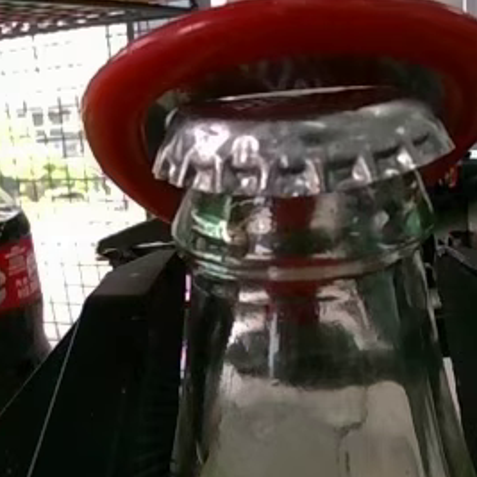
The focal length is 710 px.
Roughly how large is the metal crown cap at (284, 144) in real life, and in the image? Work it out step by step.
Physical span ≈ 3.4 cm
Edges: (158, 156), (444, 130)
Apparent span = sqrt((444 - 158)^2 + (156 - 130)^2) = 287 px
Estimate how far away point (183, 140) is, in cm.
8.0
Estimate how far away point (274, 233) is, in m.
0.08
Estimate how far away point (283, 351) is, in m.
0.09
